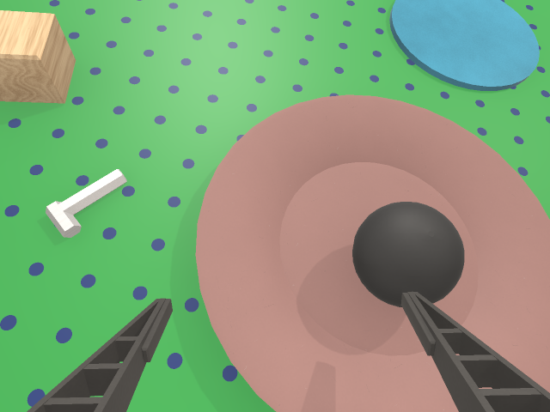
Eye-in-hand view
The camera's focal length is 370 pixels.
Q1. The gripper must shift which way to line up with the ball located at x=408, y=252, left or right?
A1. right

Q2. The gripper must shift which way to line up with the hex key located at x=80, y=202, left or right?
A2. left

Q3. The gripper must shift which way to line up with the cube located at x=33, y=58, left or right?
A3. left

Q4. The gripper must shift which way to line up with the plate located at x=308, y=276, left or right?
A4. right

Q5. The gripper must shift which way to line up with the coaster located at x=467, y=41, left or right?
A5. right

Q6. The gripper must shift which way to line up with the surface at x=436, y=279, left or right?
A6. right

